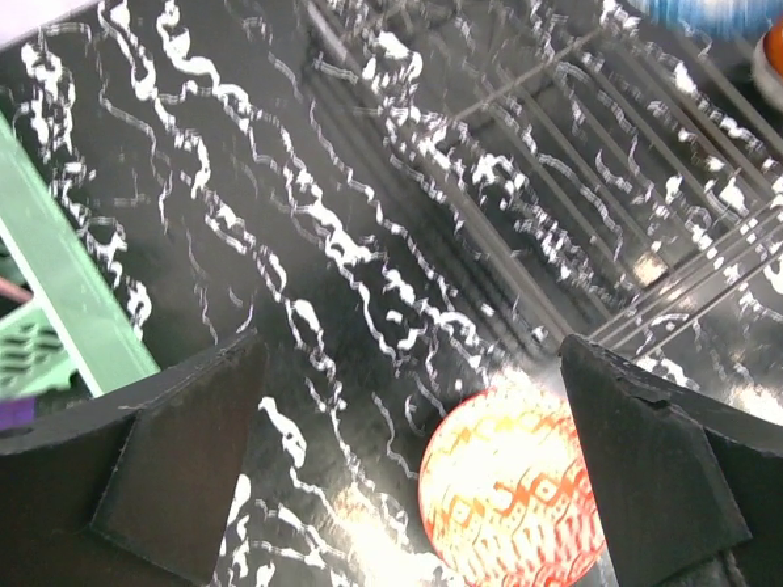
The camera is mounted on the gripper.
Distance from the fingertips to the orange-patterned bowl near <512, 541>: 21.6 cm.
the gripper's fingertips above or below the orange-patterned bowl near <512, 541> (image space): Above.
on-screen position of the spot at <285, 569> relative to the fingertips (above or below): Below.
